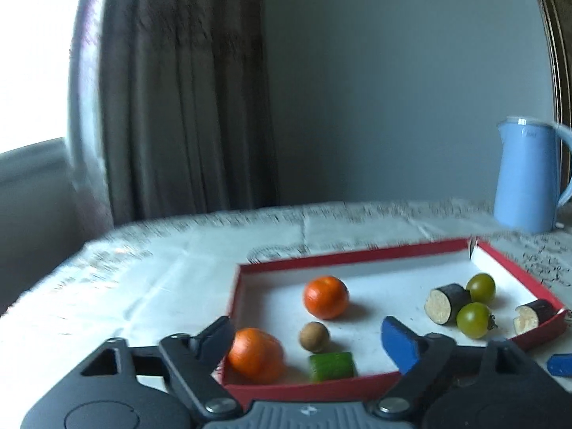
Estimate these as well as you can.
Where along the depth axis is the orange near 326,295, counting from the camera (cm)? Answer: It's roughly 27.4 centimetres from the lens.
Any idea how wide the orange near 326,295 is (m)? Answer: I'd put it at 0.044 metres.
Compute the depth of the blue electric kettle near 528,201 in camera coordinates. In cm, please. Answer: The blue electric kettle near 528,201 sits about 46.6 centimetres away.
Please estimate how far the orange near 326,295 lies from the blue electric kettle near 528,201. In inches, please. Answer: I'd say 19.1 inches.
